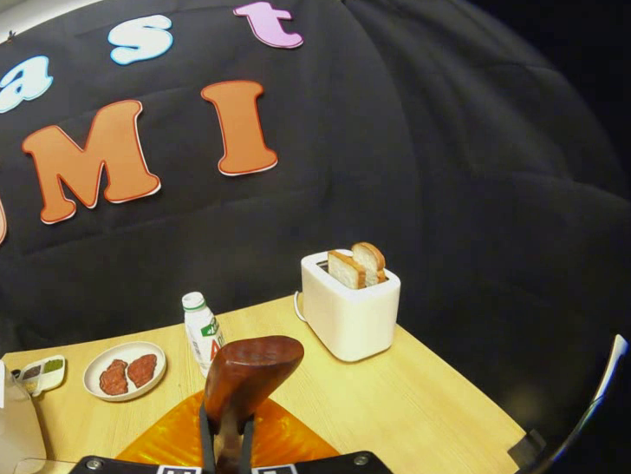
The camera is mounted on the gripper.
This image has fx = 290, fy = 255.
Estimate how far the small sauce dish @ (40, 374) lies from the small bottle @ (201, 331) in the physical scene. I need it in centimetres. They're about 50.9 cm apart.
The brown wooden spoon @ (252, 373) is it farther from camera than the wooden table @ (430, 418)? no
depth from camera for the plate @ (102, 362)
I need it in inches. Roughly 16.4 in from the viewpoint.
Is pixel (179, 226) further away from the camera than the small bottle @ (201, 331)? yes
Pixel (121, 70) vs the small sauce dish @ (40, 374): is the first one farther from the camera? yes
